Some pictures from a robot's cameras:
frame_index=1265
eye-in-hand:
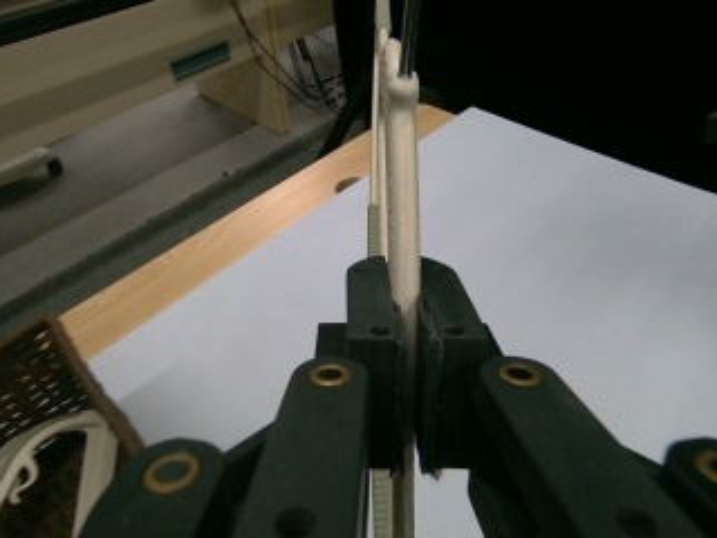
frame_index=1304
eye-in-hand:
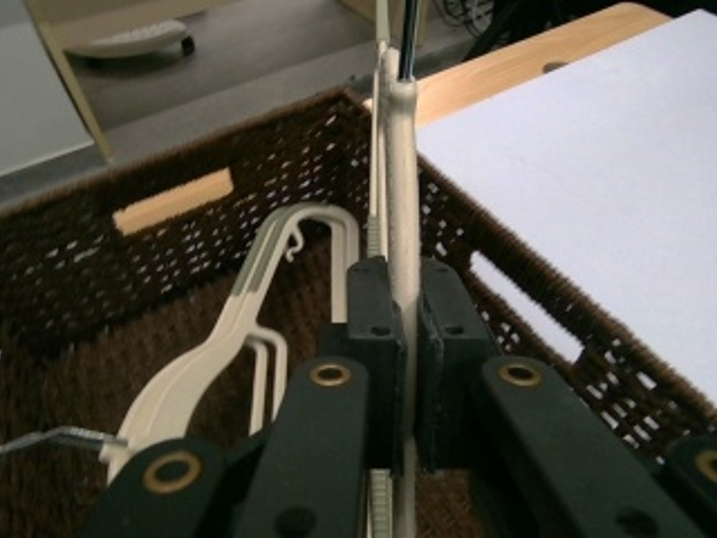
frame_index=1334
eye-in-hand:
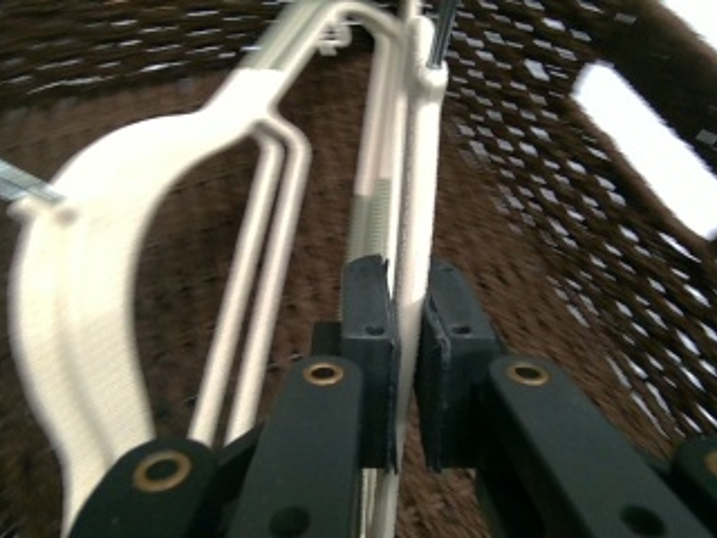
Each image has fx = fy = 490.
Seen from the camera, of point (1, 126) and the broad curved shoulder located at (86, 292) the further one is point (1, 126).
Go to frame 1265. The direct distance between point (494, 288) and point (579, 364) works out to 0.11 m.
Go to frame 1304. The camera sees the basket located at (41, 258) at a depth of 0.29 m.
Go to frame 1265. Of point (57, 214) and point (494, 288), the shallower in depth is point (494, 288).
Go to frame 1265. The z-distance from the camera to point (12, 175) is 1.62 m.
